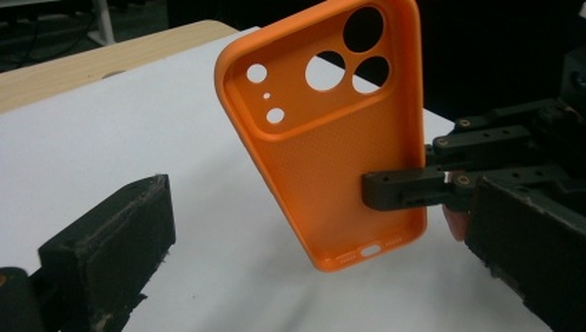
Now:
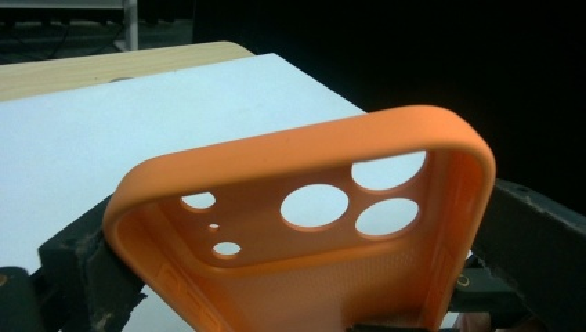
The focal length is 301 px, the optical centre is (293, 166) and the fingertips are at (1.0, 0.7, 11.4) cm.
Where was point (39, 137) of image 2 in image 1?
[53, 140]
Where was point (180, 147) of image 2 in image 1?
[184, 132]
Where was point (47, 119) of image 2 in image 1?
[55, 122]
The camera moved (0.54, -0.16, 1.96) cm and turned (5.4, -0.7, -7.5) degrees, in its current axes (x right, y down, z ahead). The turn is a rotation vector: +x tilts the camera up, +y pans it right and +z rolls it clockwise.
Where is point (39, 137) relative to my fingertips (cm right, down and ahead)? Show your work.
Same point in image 1: (53, 140)
Lens distortion: small
Corrected for the turn = (53, 140) rotated by (-5.4, 0.7, 7.5) degrees = (64, 138)
Parallax in x = 64 − 39 = 25 px
Pixels from centre = 64 − 293 = -229 px
Depth = (focal length × move right − pixels from centre × move ahead) / parallax = (301 × 0.54 − (-229) × 1.96) / 25 = (162.54 − (-448.84)) / 25 = 611.38 / 25 = 24.5 cm
Right of the camera ≈ -20.9 cm
Down from the camera ≈ -2.4 cm
Offset = (right, down, depth) − fingertips = (-20.9, -2.4, 24.5) − (1.0, 0.7, 11.4) = (-21.9, -3.1, 13.1) cm
Between the fingers? no
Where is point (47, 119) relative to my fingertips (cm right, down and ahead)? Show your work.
Same point in image 1: (55, 122)
Lens distortion: small
Corrected for the turn = (55, 122) rotated by (-5.4, 0.7, 7.5) degrees = (70, 121)
Parallax in x = 70 − 47 = 23 px
Pixels from centre = 70 − 293 = -223 px
Depth = (focal length × move right − pixels from centre × move ahead) / parallax = (301 × 0.54 − (-223) × 1.96) / 23 = (162.54 − (-437.08)) / 23 = 599.62 / 23 = 26.1 cm
Right of the camera ≈ -21.5 cm
Down from the camera ≈ -4.1 cm
Offset = (right, down, depth) − fingertips = (-21.5, -4.1, 26.1) − (1.0, 0.7, 11.4) = (-22.5, -4.8, 14.7) cm
Between the fingers? no
